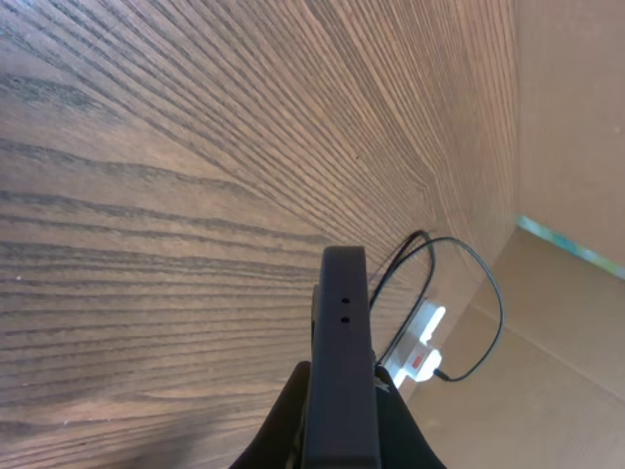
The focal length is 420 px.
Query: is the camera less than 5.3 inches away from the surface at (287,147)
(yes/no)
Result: no
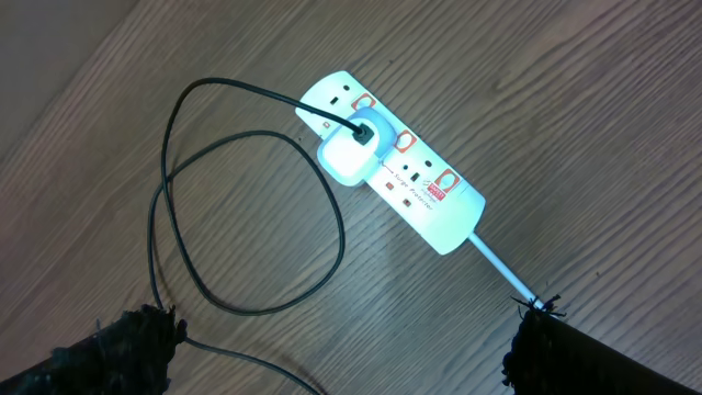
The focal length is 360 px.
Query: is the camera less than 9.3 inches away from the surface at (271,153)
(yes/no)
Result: no
